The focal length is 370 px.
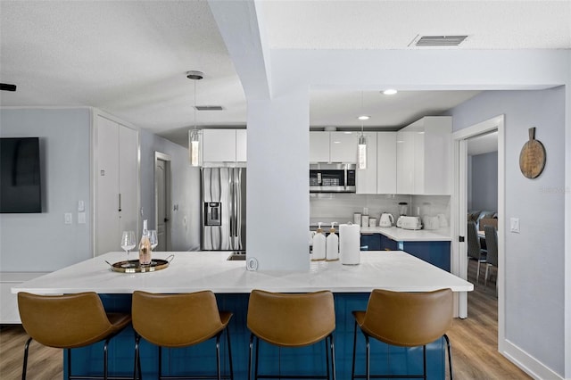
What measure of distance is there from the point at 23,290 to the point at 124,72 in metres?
1.77

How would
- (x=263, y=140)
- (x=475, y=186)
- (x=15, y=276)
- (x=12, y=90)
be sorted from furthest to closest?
(x=475, y=186)
(x=15, y=276)
(x=12, y=90)
(x=263, y=140)

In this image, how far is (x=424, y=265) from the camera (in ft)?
8.72

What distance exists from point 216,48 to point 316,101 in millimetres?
1680

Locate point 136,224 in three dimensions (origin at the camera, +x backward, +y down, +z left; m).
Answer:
(-5.14, 0.48, 2.09)

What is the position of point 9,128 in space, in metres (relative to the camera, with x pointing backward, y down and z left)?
(-4.01, -0.67, 3.02)

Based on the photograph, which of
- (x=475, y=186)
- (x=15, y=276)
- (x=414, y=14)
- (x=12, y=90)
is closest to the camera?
(x=414, y=14)

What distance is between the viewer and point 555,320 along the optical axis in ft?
8.50

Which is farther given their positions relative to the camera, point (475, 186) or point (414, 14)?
point (475, 186)

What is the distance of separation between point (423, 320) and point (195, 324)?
1156mm

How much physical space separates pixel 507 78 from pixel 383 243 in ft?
9.14

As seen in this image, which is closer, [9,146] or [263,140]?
[263,140]

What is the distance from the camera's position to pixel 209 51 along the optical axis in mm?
2545

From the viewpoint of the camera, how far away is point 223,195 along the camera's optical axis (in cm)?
545

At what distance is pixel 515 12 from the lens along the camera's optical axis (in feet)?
6.52

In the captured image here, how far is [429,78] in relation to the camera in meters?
2.54

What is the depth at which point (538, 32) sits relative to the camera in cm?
227

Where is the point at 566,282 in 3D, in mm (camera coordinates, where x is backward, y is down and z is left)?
(-2516, 633, -1929)

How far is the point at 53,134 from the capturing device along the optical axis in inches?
159

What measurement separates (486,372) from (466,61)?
7.67 feet

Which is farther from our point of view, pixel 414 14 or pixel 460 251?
pixel 460 251

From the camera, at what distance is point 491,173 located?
9.43m

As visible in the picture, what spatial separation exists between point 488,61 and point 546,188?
1012 millimetres
